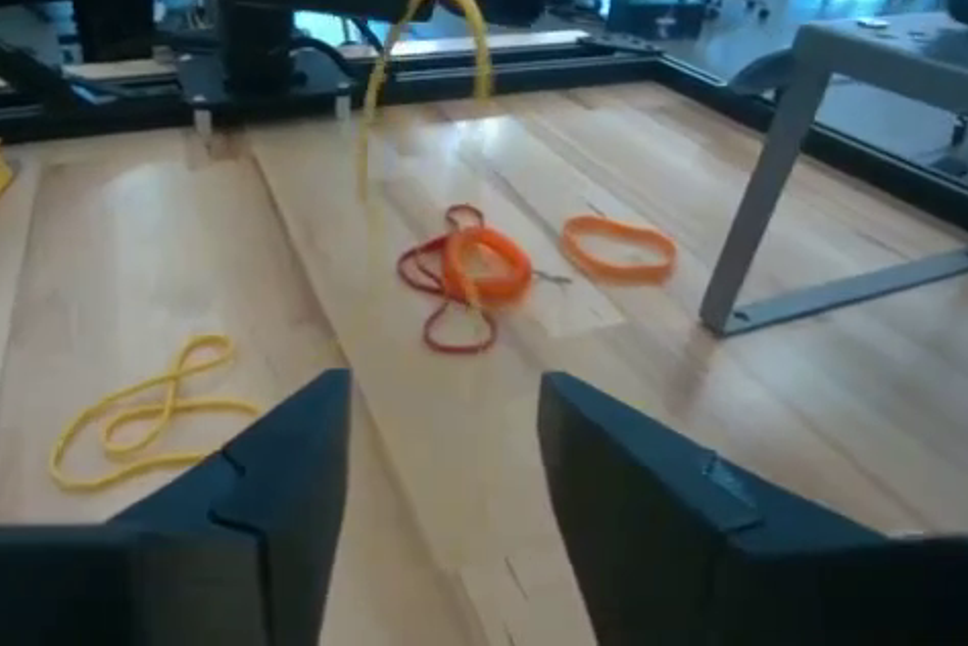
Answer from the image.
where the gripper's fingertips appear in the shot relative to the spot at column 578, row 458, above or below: Above
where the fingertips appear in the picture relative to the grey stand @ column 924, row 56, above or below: Below
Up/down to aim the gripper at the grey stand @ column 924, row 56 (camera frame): Up
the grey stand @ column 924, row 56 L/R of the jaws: Right
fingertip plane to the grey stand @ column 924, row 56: 12.0cm
